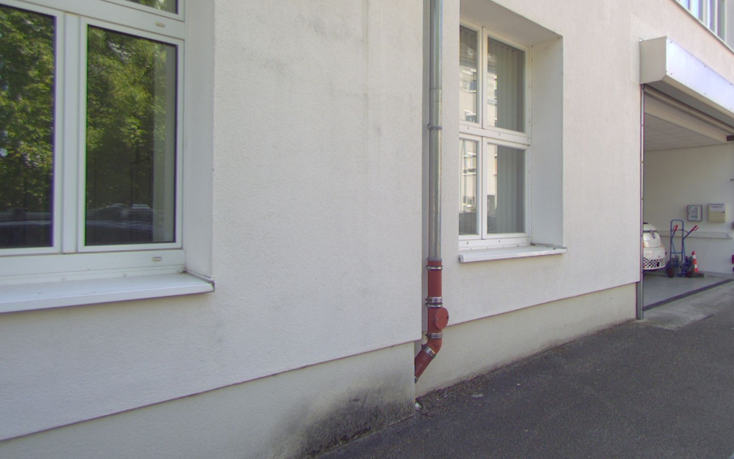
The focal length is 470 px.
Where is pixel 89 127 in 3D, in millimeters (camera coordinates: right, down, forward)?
(-1450, -517, 2489)

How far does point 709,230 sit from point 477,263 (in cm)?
991

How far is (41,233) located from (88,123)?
480cm

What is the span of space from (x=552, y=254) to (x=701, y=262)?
8477 millimetres

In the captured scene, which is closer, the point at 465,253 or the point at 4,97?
the point at 465,253

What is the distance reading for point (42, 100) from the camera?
20.6 ft

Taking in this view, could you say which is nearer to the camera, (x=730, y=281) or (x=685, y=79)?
(x=685, y=79)

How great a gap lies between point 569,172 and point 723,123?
20.3 feet

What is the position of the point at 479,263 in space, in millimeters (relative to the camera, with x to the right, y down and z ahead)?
(1012, 289, 4179)

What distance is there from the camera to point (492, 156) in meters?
5.37

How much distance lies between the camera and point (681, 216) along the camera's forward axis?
11.4 m

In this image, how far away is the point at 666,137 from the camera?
10.2 m

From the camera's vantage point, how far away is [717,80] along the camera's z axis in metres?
7.50

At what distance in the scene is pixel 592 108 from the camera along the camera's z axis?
548 centimetres

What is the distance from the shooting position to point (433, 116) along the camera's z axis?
366 centimetres

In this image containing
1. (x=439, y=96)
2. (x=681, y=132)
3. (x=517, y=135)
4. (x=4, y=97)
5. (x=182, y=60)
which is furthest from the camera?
(x=681, y=132)

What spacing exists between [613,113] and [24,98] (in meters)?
7.57

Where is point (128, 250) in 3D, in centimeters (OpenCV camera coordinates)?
(-130, 11, 263)

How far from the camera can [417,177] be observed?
348 cm

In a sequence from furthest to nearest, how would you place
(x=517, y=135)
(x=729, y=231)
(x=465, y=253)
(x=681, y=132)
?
(x=729, y=231)
(x=681, y=132)
(x=517, y=135)
(x=465, y=253)

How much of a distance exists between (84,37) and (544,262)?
4.28m

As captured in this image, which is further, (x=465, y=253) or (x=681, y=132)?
(x=681, y=132)

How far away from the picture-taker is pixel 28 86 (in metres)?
6.19
